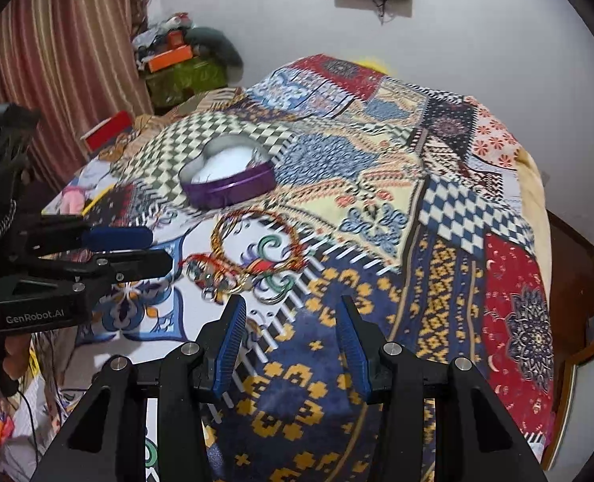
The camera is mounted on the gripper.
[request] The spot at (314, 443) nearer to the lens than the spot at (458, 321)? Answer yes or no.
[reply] Yes.
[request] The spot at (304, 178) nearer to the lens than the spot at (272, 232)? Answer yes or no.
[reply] No.
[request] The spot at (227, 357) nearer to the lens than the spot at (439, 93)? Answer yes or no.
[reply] Yes.
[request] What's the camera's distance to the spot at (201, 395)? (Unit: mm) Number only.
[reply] 62
